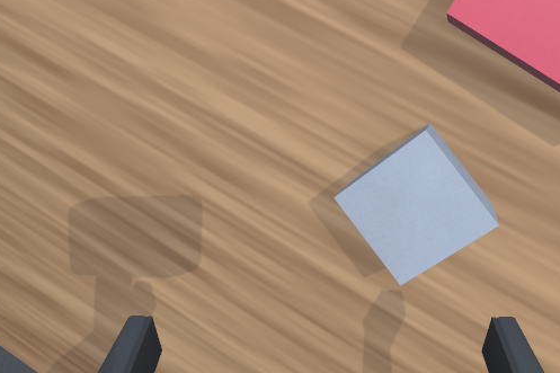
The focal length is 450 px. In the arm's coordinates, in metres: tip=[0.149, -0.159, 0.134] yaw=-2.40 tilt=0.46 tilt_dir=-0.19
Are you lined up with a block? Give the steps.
Block: pixel (417, 205)
Spot straight below the gripper: (365, 252)
Offset right in the image ~ 0.021 m
Offset up in the image ~ 0.027 m
Image right, in the arm's axes = (cos(yaw), sin(yaw)) = (cos(-2.40), sin(-2.40)) = (-0.737, -0.675)
Image up, in the arm's axes = (-sin(yaw), cos(yaw)) = (0.675, -0.737)
Move = offset right * image right + offset up * image up = 0.021 * (-0.737, -0.675) + 0.027 * (0.675, -0.737) = (0.003, -0.034) m
Target = tip + move = (0.149, -0.159) + (0.003, -0.034) = (0.152, -0.193) m
Distance to move = sqrt(0.003**2 + (-0.034)**2) = 0.034 m
Lined up (within 0.02 m)? 0.034 >= 0.02, so no
